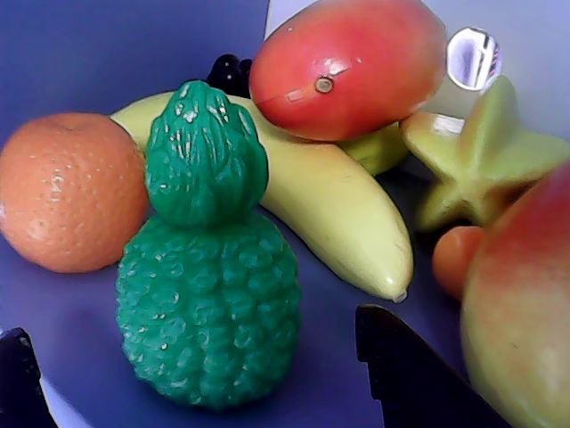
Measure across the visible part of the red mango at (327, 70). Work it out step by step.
Real size ≈ 7.9 cm
Endpoints: (250, 70), (443, 70)
Apparent size = 443 − 250 = 193 px
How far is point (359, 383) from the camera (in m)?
0.159
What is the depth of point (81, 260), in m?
0.174
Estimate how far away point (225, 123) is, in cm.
11.8
